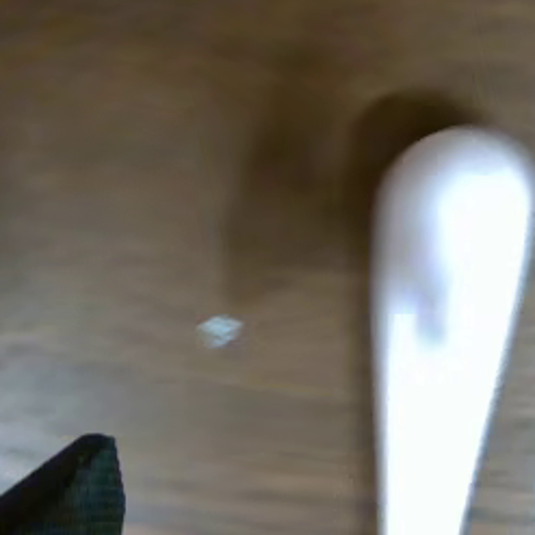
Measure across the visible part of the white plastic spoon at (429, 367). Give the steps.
True size ≈ 2.1 cm
Edges: (375, 362), (500, 375)
Size in pixels = √((500 − 375)² + (375 − 362)²) = 126 px
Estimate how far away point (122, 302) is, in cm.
11.4
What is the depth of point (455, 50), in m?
0.10
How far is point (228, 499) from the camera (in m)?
0.13
